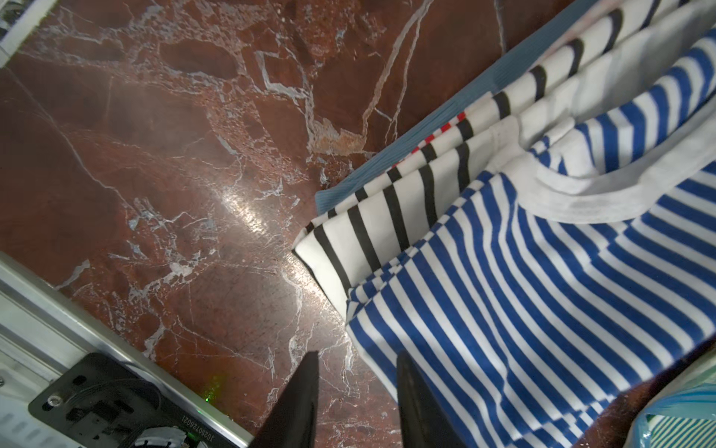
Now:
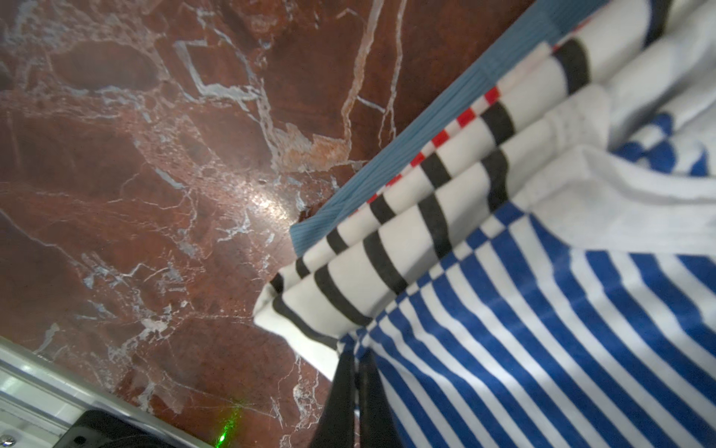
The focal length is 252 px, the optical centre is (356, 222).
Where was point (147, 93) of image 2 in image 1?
[226, 81]
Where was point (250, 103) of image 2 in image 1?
[301, 100]
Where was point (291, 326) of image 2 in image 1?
[322, 250]
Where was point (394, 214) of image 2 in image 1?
[402, 176]
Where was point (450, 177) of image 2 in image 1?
[437, 156]
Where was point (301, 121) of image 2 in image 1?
[334, 118]
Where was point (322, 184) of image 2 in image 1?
[341, 165]
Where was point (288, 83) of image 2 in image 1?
[329, 91]
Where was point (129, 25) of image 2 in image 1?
[226, 34]
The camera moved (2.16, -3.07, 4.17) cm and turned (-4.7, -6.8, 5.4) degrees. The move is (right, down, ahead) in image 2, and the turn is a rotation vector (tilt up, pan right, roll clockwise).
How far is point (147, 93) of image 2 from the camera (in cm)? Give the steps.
In image 1: (226, 81)
Lens distortion: small, but non-square pixels can throw off triangulation
Depth by eye ≈ 10.2 cm
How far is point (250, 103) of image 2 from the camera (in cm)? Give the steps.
In image 1: (301, 100)
Lens distortion: small, but non-square pixels can throw off triangulation
Depth by eye ≈ 10.3 cm
